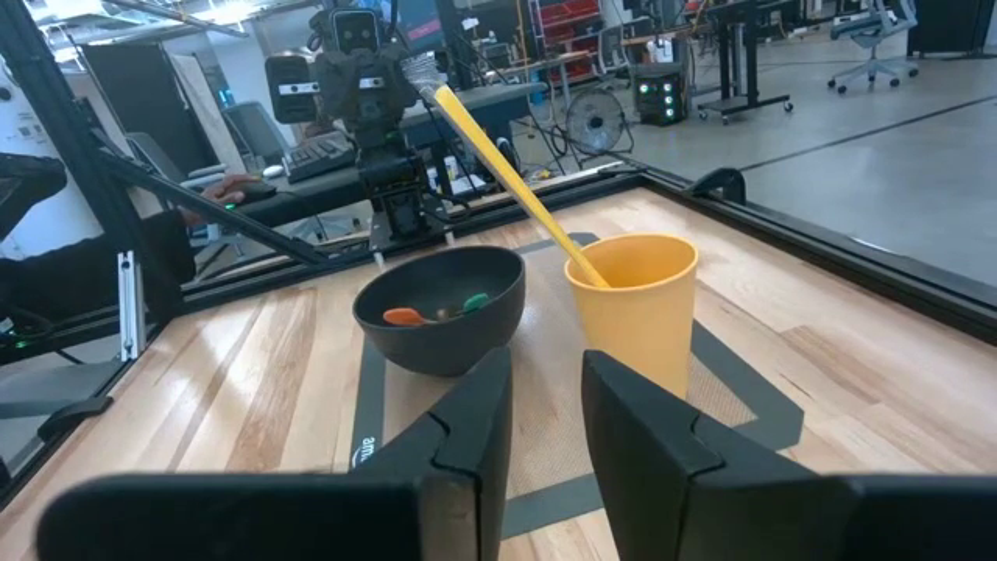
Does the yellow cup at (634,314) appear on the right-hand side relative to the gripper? yep
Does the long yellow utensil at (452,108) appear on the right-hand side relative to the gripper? nope
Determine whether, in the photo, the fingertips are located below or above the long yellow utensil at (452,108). The fingertips appear below the long yellow utensil at (452,108) in the photo.
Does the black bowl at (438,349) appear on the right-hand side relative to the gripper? nope
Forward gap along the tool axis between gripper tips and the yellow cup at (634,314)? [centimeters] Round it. The yellow cup at (634,314) is 17 centimeters ahead.
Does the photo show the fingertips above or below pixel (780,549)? In the photo, the fingertips are above pixel (780,549).
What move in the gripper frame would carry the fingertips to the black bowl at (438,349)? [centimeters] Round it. The gripper should go 6 centimeters left, 12 centimeters down and 24 centimeters forward.
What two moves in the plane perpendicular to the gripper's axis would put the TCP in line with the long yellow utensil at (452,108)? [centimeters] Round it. Shift 3 centimeters left and 5 centimeters up.
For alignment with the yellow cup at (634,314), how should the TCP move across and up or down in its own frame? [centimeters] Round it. Shift 6 centimeters right and 6 centimeters down.
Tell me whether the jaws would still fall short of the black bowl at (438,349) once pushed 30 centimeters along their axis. nope
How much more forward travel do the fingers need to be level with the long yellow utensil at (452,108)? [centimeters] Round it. Around 11 centimeters forward.
